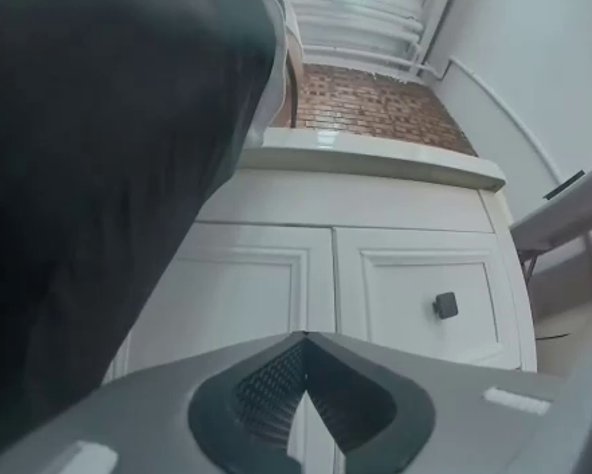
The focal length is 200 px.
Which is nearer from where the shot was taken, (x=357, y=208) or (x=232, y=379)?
(x=232, y=379)

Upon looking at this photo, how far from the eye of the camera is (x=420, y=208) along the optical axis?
271mm

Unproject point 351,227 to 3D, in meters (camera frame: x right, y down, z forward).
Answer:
(0.072, -0.012, 0.258)

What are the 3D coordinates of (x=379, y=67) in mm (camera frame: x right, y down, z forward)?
(763, -1600, 1486)

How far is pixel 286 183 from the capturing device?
0.28 m

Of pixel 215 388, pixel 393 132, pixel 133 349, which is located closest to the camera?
pixel 215 388

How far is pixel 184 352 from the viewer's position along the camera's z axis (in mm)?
193

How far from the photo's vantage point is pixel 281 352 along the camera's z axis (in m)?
0.08

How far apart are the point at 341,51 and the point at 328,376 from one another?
2.21 metres

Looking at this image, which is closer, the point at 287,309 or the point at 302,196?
the point at 287,309

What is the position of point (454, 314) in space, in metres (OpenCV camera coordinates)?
(0.189, 0.094, 0.195)

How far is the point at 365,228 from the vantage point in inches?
10.05

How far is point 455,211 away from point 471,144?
146.3cm

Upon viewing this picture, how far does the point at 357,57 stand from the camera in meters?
1.44

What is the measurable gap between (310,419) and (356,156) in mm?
324

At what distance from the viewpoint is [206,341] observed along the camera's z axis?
0.653ft

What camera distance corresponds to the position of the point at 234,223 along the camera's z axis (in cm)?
25.7

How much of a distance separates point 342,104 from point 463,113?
38.89 inches

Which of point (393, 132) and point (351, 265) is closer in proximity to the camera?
point (351, 265)

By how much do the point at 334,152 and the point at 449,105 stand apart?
1.88 metres

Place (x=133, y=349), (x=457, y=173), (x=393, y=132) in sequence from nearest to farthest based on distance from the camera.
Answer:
(x=133, y=349) → (x=457, y=173) → (x=393, y=132)

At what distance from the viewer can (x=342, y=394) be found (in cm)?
7.5

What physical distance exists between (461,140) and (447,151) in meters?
1.36
